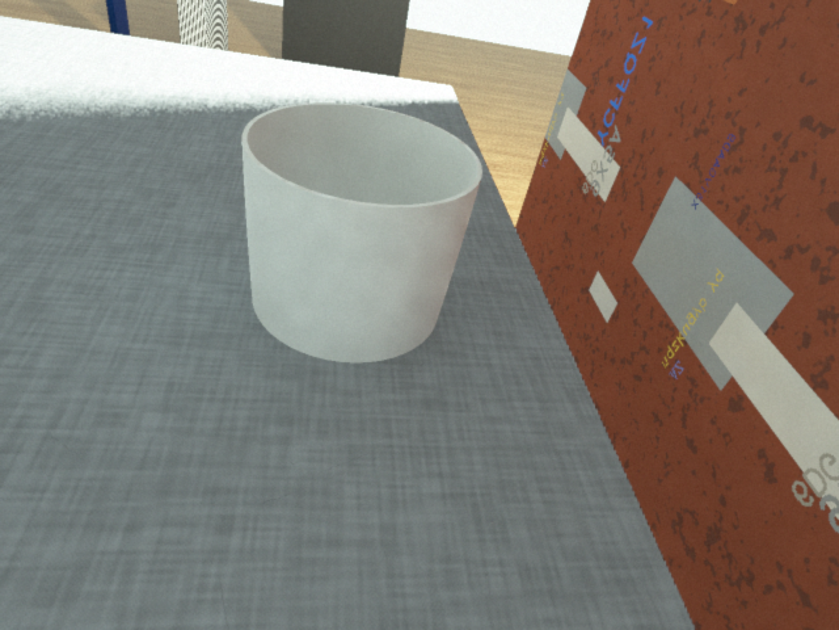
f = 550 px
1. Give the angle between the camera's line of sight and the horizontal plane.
Around 38°
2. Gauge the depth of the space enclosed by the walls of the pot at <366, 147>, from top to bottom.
Around 3 inches
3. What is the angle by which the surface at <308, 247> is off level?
Around 88°
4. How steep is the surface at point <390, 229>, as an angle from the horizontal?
Around 89°
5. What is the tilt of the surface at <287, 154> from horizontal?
Around 88°
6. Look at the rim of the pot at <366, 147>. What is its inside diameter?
Around 4 inches
